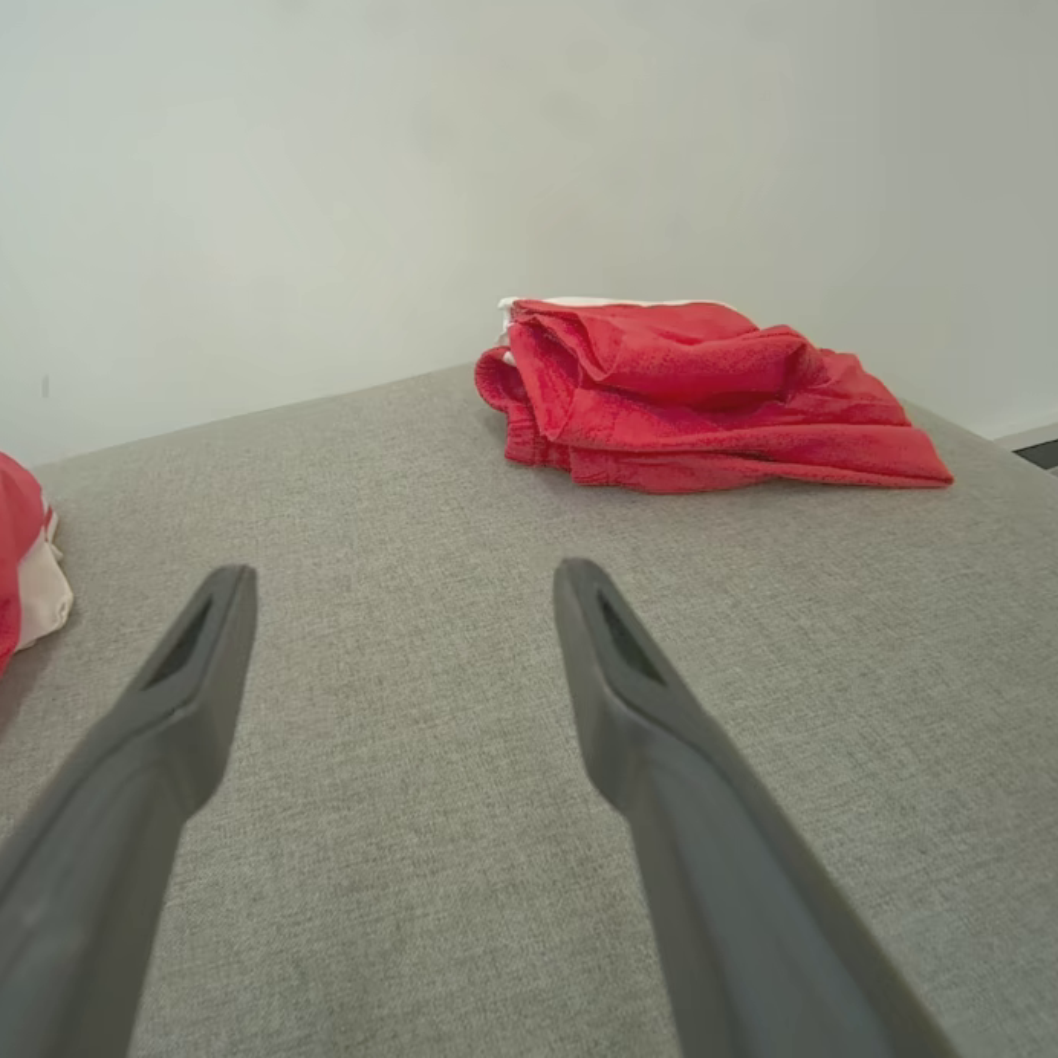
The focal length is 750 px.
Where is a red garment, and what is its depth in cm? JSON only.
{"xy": [665, 398], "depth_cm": 29.0}
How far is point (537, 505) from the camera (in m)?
0.306
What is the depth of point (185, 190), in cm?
52.5
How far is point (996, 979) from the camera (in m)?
0.150
